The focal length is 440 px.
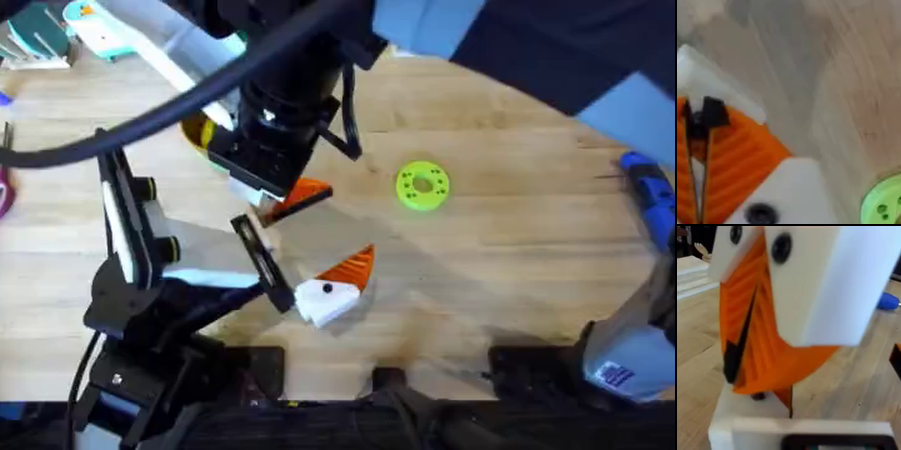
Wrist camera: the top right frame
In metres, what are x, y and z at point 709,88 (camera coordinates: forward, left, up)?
(0.199, 0.036, 0.011)

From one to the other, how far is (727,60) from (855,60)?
11.0 centimetres

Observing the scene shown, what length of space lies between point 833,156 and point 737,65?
12.1 centimetres

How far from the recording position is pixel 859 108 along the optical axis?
0.413 meters

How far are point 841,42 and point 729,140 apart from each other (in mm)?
247

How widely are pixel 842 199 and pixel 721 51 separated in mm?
181

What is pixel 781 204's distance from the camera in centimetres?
13.7

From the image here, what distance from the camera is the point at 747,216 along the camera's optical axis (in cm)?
13.1

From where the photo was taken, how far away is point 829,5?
38.2 centimetres

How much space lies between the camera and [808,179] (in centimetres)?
14.9

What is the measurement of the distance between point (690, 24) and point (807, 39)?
0.100 m

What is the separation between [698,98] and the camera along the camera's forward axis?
0.197 meters

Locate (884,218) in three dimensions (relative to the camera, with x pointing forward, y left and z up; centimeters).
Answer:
(42.7, -8.3, -9.6)

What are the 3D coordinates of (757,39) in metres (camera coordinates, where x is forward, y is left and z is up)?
(0.380, 0.028, 0.062)

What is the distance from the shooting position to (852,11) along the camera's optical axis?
1.269ft

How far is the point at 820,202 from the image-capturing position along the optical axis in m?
0.140

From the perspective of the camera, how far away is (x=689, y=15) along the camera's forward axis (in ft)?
1.203
